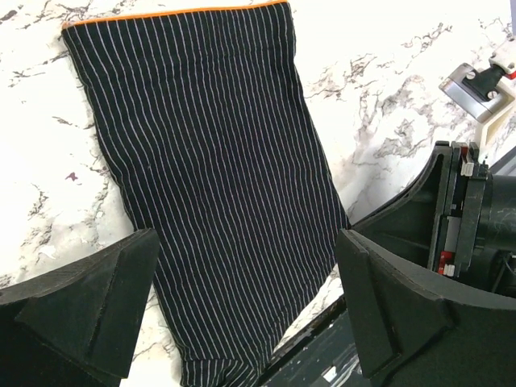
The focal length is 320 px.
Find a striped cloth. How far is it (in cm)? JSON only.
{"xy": [210, 145], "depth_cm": 23.1}
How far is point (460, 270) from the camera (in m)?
0.23
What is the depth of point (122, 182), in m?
0.20
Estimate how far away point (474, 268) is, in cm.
35.3
